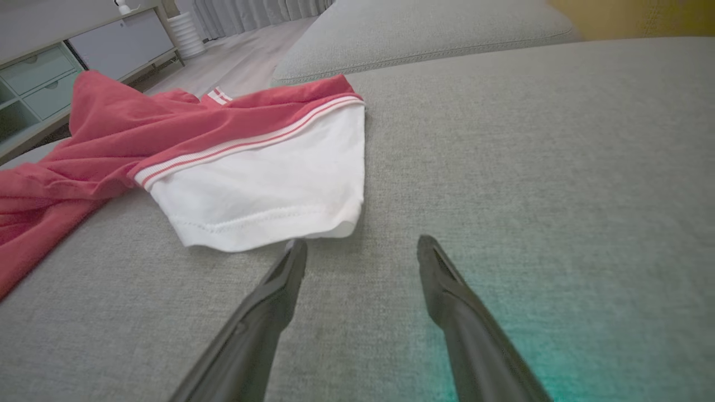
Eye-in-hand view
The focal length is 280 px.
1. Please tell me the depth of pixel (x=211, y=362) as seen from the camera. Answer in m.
0.060
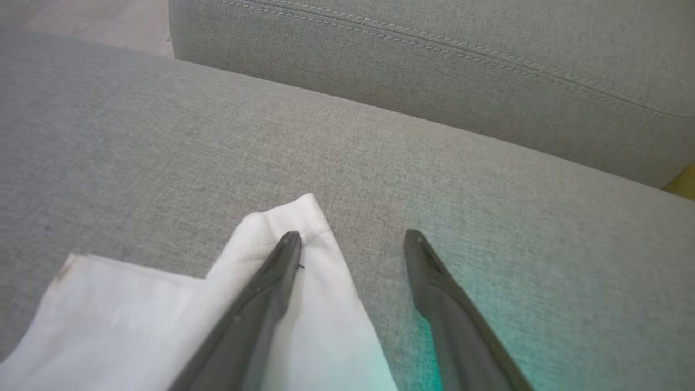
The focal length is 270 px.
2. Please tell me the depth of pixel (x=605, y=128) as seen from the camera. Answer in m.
0.218
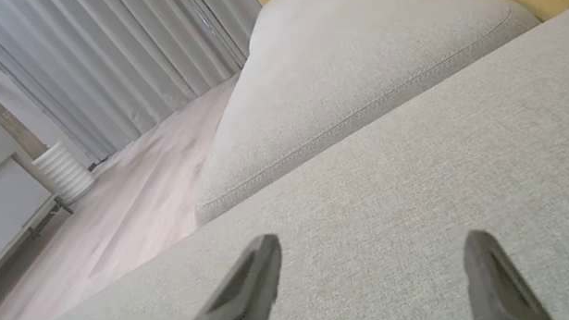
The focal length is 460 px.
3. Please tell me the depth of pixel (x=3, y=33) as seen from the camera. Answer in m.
3.817
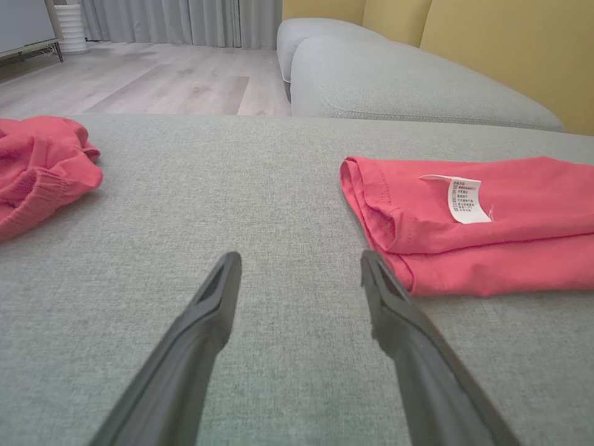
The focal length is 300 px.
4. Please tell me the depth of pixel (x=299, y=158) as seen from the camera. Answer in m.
0.278
